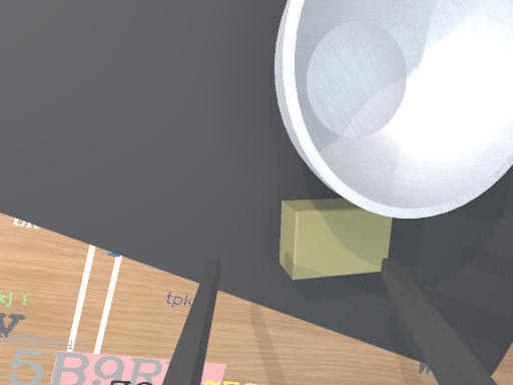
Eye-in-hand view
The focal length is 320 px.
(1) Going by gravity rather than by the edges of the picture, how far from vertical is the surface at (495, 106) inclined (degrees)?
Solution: 18 deg
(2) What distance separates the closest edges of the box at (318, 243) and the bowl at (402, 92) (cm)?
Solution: 1.4 cm
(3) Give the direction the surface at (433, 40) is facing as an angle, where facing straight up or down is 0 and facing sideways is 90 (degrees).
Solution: 52 deg
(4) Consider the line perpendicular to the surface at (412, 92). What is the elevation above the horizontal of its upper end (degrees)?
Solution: 44 deg
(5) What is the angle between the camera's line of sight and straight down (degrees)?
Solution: 18 deg
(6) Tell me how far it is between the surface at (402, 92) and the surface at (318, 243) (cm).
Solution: 9.5 cm
